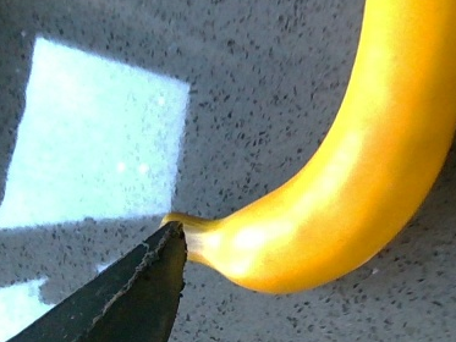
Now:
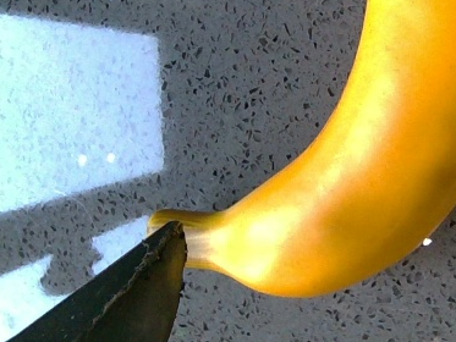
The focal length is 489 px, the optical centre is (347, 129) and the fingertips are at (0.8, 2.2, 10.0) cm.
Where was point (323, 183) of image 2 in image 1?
[304, 197]
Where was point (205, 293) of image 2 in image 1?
[194, 289]
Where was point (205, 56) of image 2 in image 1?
[231, 102]
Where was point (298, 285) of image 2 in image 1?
[274, 281]
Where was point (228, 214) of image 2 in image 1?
[224, 220]
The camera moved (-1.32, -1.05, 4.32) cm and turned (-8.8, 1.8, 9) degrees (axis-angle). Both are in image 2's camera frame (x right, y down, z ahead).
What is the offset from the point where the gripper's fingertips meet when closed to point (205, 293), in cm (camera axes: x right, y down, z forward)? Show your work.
In image 1: (194, 289)
Lens distortion: small
With the camera's turn undone = (194, 289) rotated by (8.8, -1.8, -9) degrees = (204, 233)
Shift in y = 233 - 293 = -60 px
Pixels from centre = 233 - 129 = 104 px
Depth = (focal length * move down - pixels from centre * move ahead) / shift = (489 * (-1.05) - 104 * 4.32) / (-60) = (-513.45 - 449.28) / (-60) = -962.73 / (-60) = 16.0 cm
Right of the camera = (x - centre x) * depth / focal length = (205 - 347) * 16.0 / 489 = -4.6 cm
Down from the camera = (y - centre y) * depth / focal length = (293 - 129) * 16.0 / 489 = 5.4 cm
Offset = (right, down, depth) - fingertips = (-4.6, 5.4, 16.0) - (0.8, 2.2, 10.0) = (-5.4, 3.2, 6.0) cm
Is that point where the fingertips would close? no
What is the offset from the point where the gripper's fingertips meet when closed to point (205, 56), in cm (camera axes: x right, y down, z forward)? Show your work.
In image 1: (231, 102)
Lens distortion: small
With the camera's turn undone = (231, 102) rotated by (8.8, -1.8, -9) degrees = (204, 46)
Shift in y = 46 - 56 = -10 px
Pixels from centre = 46 - 129 = -83 px
Depth = (focal length * move down - pixels from centre * move ahead) / shift = (489 * (-1.05) - (-83) * 4.32) / (-10) = (-513.45 - (-358.56)) / (-10) = -154.89 / (-10) = 15.5 cm
Right of the camera = (x - centre x) * depth / focal length = (205 - 347) * 15.5 / 489 = -4.5 cm
Down from the camera = (y - centre y) * depth / focal length = (56 - 129) * 15.5 / 489 = -2.3 cm
Offset = (right, down, depth) - fingertips = (-4.5, -2.3, 15.5) - (0.8, 2.2, 10.0) = (-5.3, -4.5, 5.5) cm
Is that point where the fingertips would close? no
